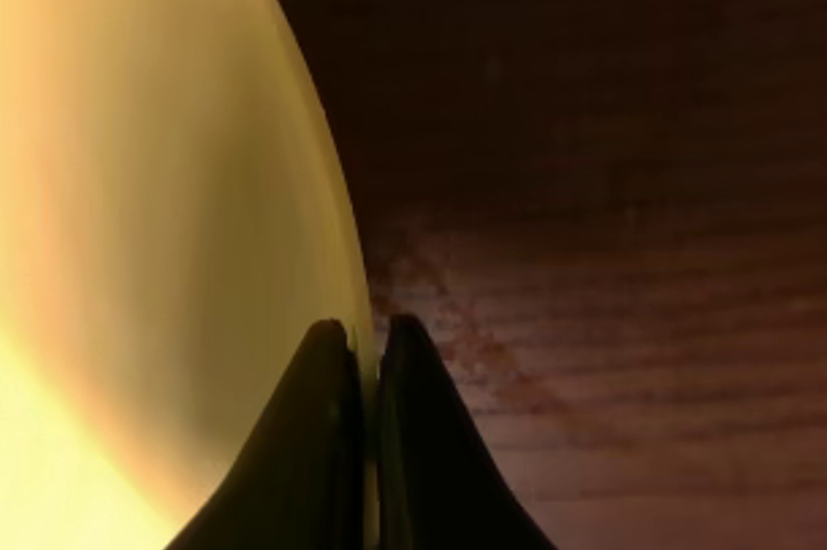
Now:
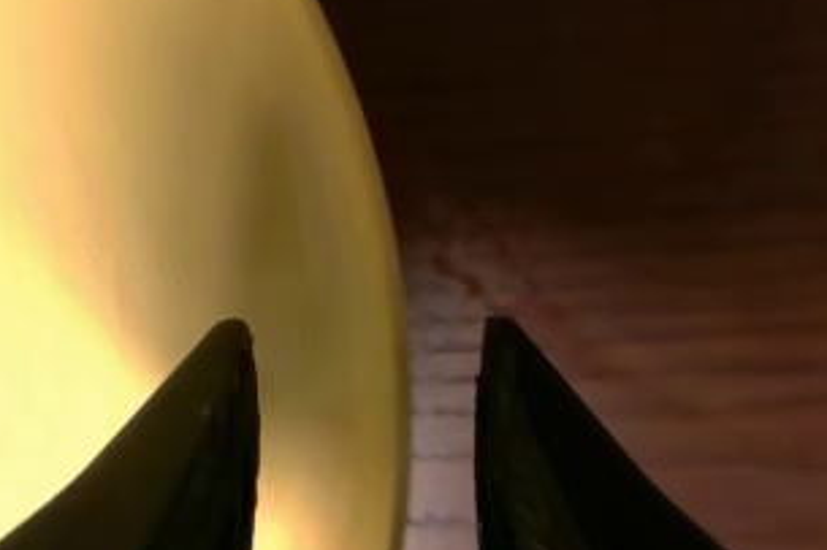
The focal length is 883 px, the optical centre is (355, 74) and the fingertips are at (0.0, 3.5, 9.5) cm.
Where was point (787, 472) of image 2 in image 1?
[721, 499]
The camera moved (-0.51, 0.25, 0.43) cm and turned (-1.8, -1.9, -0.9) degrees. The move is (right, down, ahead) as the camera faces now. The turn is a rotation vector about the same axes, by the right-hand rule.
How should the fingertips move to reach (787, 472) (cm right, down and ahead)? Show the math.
In image 1: (721, 499)
Lens distortion: small
Without the rotation = (721, 499) rotated by (1.8, 1.9, 0.9) degrees = (744, 477)
Disparity in x = 744 - 787 = -43 px
Pixels from centre = 744 - 355 = 389 px
Depth = (focal length * move right - pixels from centre * move ahead) / disparity = (883 * (-0.51) - 389 * 0.43) / (-43) = (-450.33 - 167.27) / (-43) = -617.6 / (-43) = 14.4 cm
Right of the camera = (x - centre x) * depth / focal length = (787 - 355) * 14.4 / 883 = 7.0 cm
Down from the camera = (y - centre y) * depth / focal length = (472 - 74) * 14.4 / 883 = 6.5 cm
Offset = (right, down, depth) - fingertips = (7.0, 6.5, 14.4) - (0.0, 3.5, 9.5) = (7.0, 3.0, 4.9) cm
Between the fingers? no
